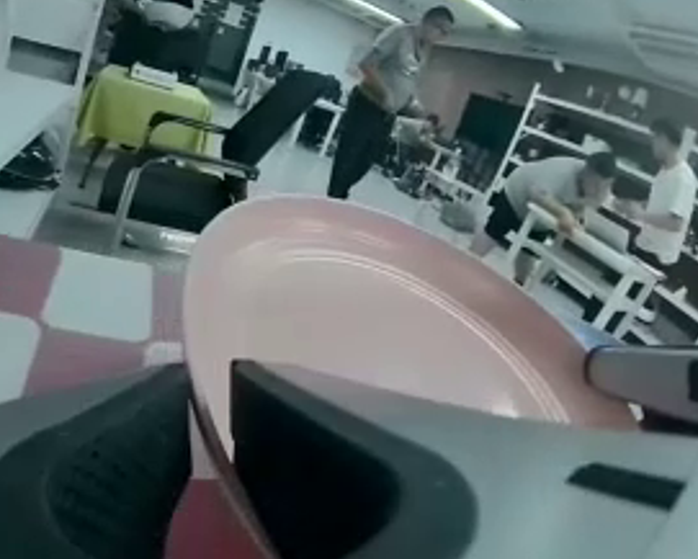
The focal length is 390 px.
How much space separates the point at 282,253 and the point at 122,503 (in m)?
0.130

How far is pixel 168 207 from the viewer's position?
106.5 cm

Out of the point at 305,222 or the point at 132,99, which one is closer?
the point at 305,222

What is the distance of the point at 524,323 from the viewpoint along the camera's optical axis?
0.245 metres

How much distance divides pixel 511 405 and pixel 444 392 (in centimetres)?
4.5

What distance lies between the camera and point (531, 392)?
9.00 inches

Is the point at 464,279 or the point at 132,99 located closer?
the point at 464,279

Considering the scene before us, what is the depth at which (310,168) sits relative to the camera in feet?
14.269

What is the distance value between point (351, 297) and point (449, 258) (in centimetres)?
7.6

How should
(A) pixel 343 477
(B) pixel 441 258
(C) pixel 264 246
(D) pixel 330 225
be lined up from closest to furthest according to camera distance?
(A) pixel 343 477
(C) pixel 264 246
(D) pixel 330 225
(B) pixel 441 258

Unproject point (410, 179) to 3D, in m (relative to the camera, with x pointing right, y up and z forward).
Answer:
(0.894, 1.352, 5.468)

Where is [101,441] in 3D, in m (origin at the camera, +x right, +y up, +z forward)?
(-0.049, -0.038, 0.072)

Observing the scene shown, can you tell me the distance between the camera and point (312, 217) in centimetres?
20.3

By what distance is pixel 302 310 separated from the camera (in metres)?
0.181

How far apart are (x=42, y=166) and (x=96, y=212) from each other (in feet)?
1.319

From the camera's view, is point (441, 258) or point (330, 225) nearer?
point (330, 225)

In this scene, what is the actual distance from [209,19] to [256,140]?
15.216ft

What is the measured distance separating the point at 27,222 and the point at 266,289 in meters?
1.354

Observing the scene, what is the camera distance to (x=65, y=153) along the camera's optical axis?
1349 mm

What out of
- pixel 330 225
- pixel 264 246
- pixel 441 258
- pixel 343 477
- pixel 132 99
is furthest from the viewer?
pixel 132 99

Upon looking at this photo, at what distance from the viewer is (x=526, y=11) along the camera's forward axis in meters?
4.380

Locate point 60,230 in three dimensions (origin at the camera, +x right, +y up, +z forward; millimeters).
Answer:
(-1197, 157, 1329)

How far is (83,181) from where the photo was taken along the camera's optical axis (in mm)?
1654
